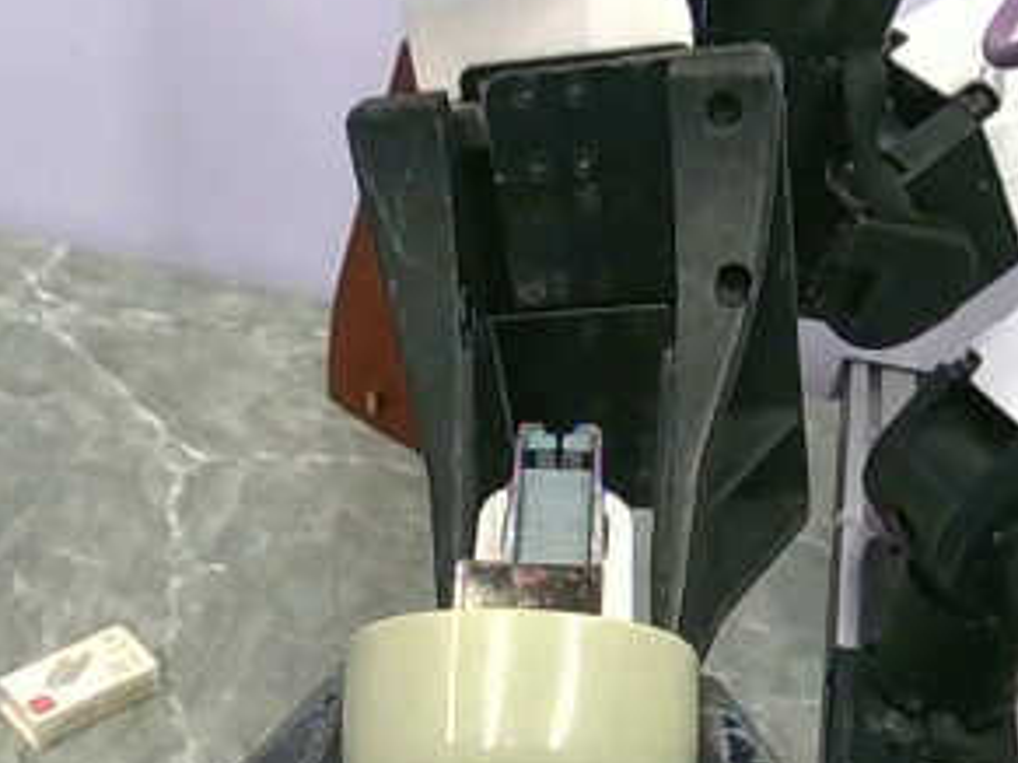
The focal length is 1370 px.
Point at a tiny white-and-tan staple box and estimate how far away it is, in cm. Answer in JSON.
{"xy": [78, 691], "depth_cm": 53.0}
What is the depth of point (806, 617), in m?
0.653
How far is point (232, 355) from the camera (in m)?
0.767
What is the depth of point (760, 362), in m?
0.290
